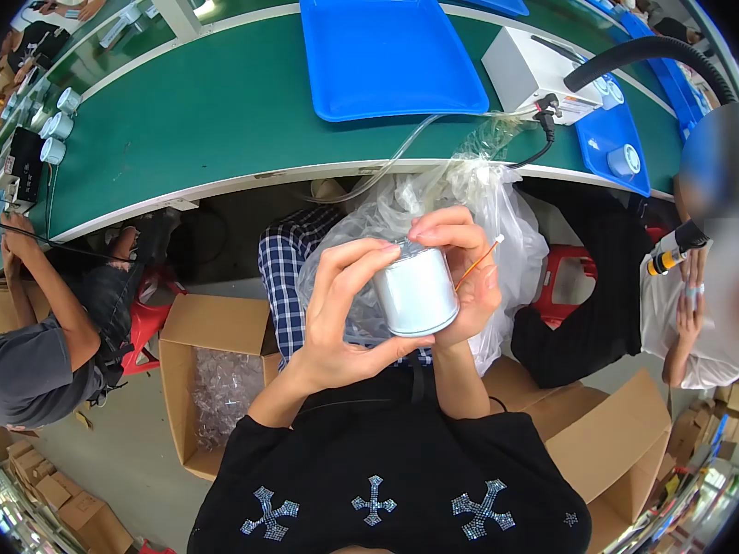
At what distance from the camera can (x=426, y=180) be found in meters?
0.40

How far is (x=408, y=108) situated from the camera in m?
0.34

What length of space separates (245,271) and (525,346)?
1.07m

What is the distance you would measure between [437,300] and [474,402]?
204 millimetres

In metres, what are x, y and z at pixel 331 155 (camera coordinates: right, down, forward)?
(-0.049, -0.160, 0.349)

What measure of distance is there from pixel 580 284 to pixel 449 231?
55.78 inches

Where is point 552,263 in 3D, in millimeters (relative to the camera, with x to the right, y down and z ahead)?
(786, -62, 1037)

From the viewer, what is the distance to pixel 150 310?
0.68m

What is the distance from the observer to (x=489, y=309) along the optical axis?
6.73 inches

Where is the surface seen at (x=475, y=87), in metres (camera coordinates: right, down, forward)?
(0.163, -0.287, 0.339)

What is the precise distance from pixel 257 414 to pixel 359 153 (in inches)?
14.39

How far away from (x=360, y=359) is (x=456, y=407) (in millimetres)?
193

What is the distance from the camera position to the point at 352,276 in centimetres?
17.0

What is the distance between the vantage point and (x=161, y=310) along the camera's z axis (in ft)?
2.34

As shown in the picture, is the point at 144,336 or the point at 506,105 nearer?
the point at 506,105

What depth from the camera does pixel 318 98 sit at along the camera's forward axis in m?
0.32

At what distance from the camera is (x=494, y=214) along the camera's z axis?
1.351 feet

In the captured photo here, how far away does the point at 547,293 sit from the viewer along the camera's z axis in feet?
3.33

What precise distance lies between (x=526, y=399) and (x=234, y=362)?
1.02m
